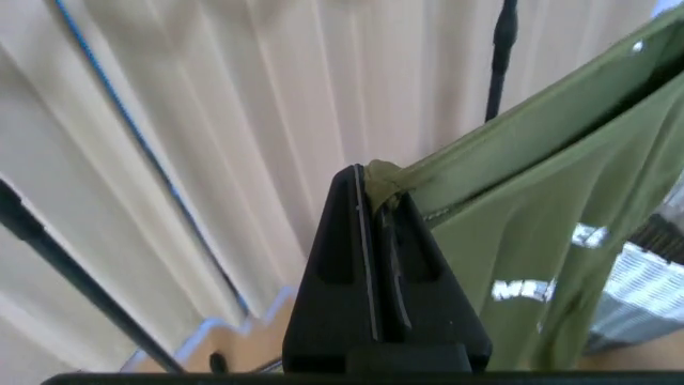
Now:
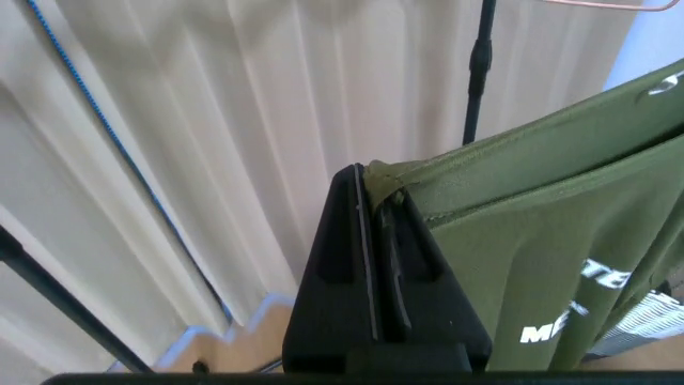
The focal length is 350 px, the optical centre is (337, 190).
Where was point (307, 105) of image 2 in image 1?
[323, 88]
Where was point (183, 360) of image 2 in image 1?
[199, 352]
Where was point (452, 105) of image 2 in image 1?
[470, 88]
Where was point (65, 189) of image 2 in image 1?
[82, 178]
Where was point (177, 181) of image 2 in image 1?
[193, 168]
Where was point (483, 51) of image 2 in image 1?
[509, 22]
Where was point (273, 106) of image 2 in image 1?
[288, 90]
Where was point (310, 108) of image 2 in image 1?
[327, 91]
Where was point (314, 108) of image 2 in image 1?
[331, 91]
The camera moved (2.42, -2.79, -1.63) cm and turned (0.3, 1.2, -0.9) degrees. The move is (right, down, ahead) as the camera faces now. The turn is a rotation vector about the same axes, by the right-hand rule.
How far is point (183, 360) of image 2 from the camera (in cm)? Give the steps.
In image 1: (199, 352)
Lens distortion: small
Without the rotation = (199, 352) rotated by (-0.3, -1.2, 0.9) degrees = (188, 353)
Parallax in y = 353 - 360 = -7 px, too small to triangulate
Estimated depth ≈ 103.4 cm
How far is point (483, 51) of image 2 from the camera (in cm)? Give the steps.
In image 1: (509, 22)
Lens distortion: small
Without the rotation = (509, 22) rotated by (-0.3, -1.2, 0.9) degrees = (502, 29)
Parallax in y = 29 - 51 = -22 px
Pixels from centre = 29 - 190 = -161 px
Depth = (focal length · move down - pixels from centre · move ahead) / parallax = (350 · (-2.79) - (-161) · (-1.63)) / (-22) = (-976.5 - 262.43) / (-22) = -1238.93 / (-22) = 56.3 cm
